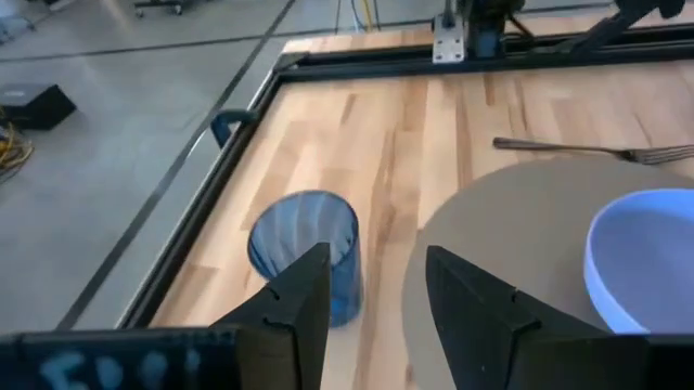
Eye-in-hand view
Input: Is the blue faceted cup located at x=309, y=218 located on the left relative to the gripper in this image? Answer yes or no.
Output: Yes
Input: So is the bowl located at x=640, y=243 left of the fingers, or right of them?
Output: right
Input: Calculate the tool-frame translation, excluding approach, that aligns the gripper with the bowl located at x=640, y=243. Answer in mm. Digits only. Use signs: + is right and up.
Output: 243, -86
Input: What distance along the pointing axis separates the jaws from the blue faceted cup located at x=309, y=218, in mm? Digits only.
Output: 191
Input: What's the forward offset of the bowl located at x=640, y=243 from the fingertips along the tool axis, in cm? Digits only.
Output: 17.7
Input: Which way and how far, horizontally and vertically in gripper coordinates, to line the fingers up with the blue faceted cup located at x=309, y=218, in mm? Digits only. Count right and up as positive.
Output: -47, -68
